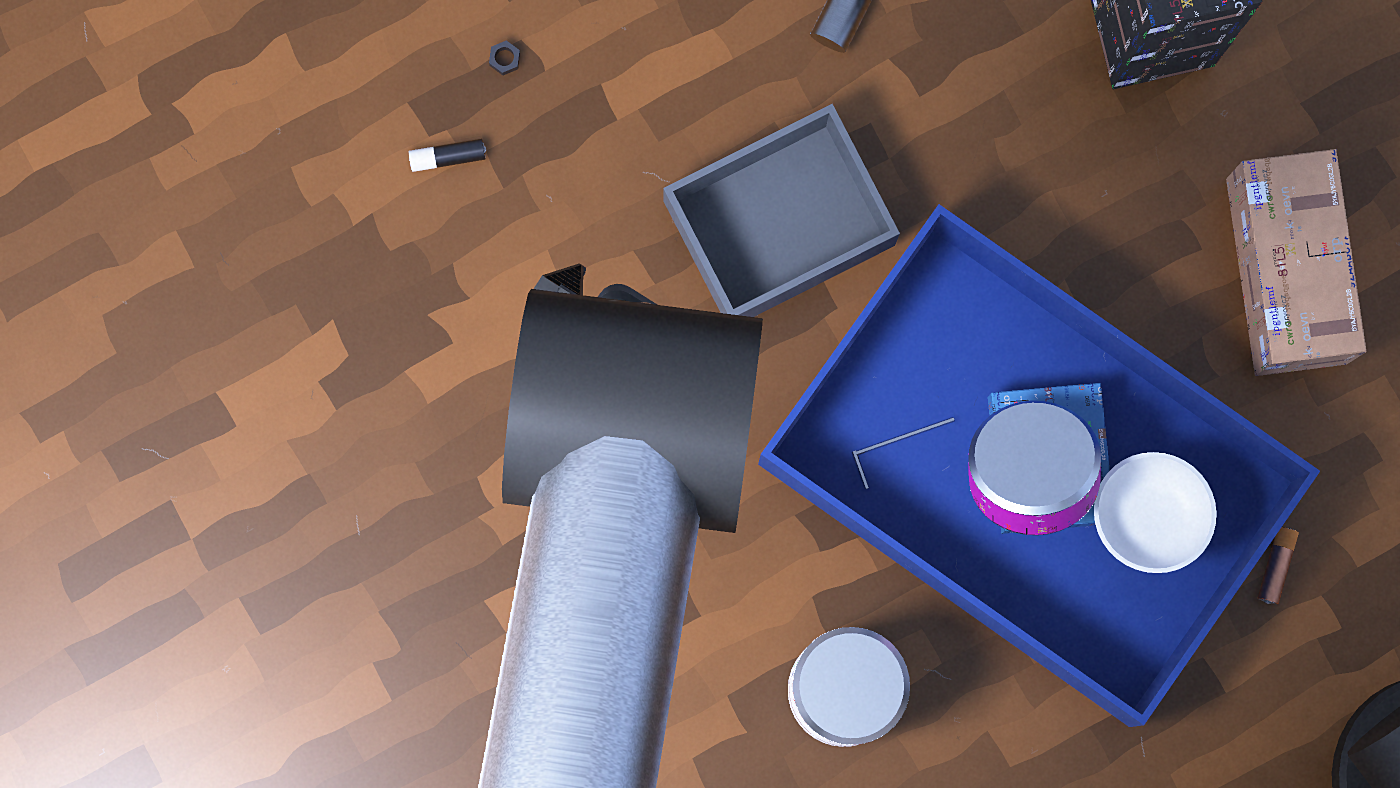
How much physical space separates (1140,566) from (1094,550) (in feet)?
0.205

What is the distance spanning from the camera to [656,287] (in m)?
2.417

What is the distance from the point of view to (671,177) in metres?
2.426

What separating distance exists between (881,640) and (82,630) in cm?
53.3

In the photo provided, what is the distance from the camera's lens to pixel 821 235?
95.23 inches

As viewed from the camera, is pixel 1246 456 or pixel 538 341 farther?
pixel 1246 456

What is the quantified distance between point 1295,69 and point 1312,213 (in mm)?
131

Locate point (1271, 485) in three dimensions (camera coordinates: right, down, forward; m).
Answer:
(0.379, 0.061, 2.403)

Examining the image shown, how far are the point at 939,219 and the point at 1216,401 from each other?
0.215m

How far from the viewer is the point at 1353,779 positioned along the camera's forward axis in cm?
235.0

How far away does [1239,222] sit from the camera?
239.7 cm

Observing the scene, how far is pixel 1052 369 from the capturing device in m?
2.410

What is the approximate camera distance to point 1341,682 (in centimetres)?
239.2

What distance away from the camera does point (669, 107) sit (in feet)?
7.975

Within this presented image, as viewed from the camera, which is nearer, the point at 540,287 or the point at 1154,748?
the point at 540,287

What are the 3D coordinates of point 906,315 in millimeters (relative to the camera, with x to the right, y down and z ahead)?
(138, -52, 2414)

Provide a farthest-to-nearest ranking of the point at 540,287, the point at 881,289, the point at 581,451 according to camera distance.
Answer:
1. the point at 881,289
2. the point at 540,287
3. the point at 581,451
